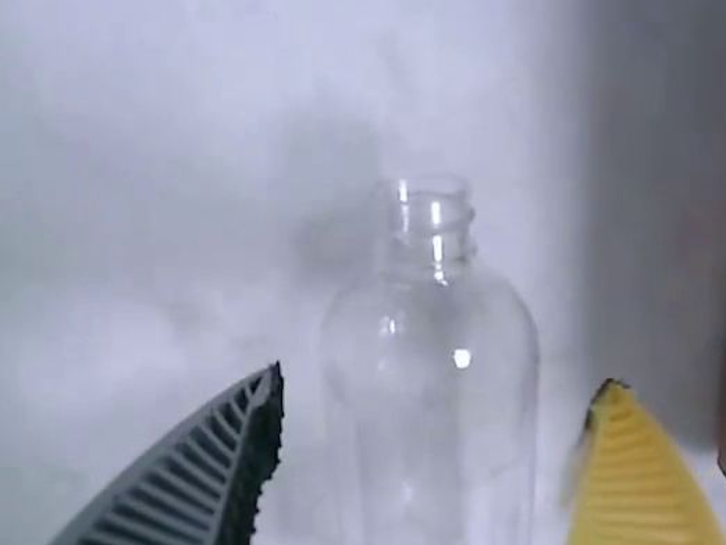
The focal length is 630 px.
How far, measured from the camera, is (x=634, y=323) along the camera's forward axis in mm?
146

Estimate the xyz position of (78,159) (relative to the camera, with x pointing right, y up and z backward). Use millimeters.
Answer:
(-58, 23, -127)

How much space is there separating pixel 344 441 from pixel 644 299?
0.255 ft

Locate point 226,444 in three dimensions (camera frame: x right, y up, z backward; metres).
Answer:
(-0.023, -0.029, -0.106)

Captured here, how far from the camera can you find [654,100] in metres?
0.128

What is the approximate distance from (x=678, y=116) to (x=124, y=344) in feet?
0.418

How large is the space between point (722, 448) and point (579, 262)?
0.065 m

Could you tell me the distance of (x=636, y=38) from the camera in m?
0.124

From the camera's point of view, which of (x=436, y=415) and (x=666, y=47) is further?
(x=436, y=415)

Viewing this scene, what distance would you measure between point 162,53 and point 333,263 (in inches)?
2.14

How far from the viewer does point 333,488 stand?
16.1cm

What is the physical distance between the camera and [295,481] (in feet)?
0.522

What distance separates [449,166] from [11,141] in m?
0.089

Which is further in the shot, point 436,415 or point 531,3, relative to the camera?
point 436,415

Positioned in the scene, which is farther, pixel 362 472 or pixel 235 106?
pixel 362 472

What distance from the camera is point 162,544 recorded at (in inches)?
3.27

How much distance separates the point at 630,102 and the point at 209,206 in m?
0.087

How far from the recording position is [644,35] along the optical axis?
0.124 metres

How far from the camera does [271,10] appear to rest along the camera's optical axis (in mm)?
122

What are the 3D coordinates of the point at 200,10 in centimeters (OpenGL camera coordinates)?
(-3.1, 5.0, -12.1)

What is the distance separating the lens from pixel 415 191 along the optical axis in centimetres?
13.3
